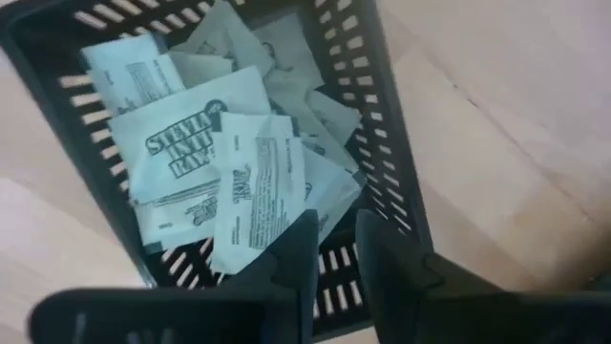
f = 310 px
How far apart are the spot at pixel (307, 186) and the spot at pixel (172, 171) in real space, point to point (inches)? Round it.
approx. 2 inches
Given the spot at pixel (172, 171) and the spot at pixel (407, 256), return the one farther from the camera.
the spot at pixel (172, 171)
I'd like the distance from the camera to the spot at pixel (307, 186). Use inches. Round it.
approx. 5 inches
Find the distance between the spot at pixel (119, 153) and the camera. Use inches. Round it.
approx. 5 inches
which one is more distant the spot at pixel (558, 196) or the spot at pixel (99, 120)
the spot at pixel (558, 196)
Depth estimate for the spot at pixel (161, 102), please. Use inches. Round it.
approx. 4 inches
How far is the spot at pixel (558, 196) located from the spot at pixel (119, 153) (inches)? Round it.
approx. 9 inches
